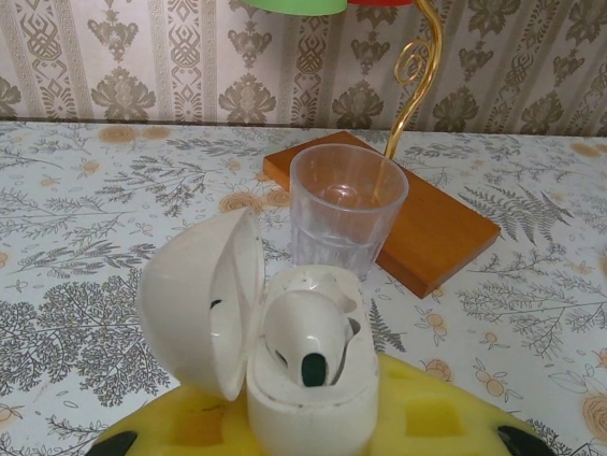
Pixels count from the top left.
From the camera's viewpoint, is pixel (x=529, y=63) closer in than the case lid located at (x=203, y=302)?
No.
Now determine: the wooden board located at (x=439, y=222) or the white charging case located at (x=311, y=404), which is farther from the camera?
The wooden board.
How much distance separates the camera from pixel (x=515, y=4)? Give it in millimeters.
Roughly 490 mm.
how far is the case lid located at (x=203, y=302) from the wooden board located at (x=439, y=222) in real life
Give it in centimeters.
Roughly 35.8 cm.
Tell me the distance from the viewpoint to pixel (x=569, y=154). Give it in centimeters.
Roughly 56.6 cm.
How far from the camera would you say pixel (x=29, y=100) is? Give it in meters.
Roughly 0.469 m.
